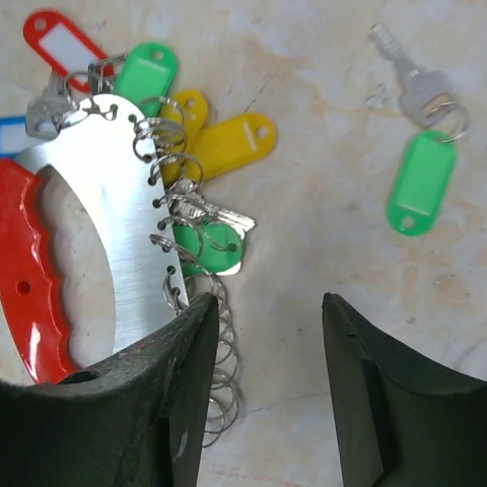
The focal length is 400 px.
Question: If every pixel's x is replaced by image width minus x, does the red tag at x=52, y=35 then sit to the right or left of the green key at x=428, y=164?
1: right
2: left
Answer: 1

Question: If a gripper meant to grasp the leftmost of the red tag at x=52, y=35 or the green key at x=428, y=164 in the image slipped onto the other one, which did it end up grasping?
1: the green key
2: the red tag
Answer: 1

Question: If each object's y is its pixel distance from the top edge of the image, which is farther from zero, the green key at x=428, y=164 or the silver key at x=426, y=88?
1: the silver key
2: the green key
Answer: 2

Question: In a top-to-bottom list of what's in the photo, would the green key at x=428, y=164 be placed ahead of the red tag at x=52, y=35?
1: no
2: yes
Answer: 1

